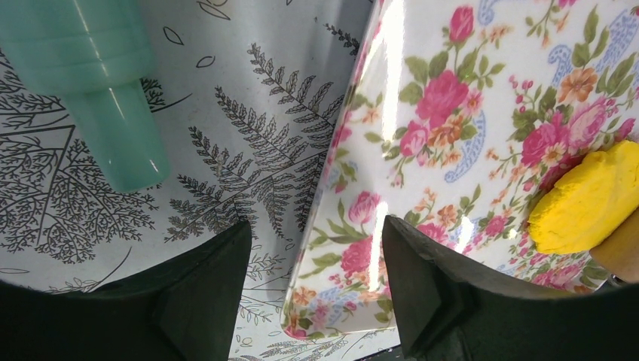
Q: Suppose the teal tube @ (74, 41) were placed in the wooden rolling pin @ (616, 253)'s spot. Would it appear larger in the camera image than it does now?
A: no
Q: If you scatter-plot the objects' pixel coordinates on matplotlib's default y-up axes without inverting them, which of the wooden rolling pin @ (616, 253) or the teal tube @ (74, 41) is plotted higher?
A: the wooden rolling pin
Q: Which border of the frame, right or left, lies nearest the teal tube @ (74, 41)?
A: left
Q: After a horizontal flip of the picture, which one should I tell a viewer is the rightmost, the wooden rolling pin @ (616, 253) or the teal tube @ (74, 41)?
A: the teal tube
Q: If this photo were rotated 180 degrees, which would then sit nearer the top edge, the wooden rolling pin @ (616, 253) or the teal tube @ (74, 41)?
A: the wooden rolling pin
